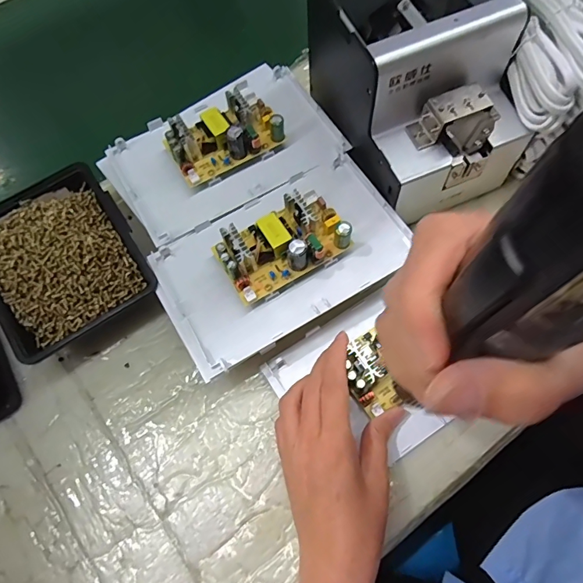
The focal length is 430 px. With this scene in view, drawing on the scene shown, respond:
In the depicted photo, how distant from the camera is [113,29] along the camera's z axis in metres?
1.134

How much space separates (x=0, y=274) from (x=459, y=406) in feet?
1.188

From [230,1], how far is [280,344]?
1034 mm

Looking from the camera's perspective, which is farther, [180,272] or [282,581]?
[180,272]

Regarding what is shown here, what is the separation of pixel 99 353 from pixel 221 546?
0.188 m

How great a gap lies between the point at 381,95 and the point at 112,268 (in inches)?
9.98

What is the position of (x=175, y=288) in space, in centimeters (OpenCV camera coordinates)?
(-9.4, -0.2, 34.7)

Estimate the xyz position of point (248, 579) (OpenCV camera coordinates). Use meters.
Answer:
(-0.031, 0.203, 0.303)

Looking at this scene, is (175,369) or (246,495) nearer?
(246,495)

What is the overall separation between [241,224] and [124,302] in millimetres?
115

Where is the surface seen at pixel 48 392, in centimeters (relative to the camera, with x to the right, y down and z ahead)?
(-20.6, 8.5, 36.4)

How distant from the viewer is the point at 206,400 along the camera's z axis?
354mm

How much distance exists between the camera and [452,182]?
0.367 metres

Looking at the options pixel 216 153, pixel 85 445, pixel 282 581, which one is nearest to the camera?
pixel 282 581

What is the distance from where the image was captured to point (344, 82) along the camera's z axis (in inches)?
14.64

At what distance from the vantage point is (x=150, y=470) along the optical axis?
1.098 ft

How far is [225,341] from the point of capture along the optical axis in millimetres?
329

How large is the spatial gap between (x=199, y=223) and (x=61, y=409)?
19.2cm

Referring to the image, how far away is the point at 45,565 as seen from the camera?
31.5 cm

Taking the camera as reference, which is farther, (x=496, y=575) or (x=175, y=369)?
(x=496, y=575)

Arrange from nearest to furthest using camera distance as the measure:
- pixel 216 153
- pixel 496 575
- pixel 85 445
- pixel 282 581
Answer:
pixel 282 581, pixel 85 445, pixel 216 153, pixel 496 575

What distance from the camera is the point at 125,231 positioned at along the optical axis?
36.4 cm

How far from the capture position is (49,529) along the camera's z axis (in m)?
0.323
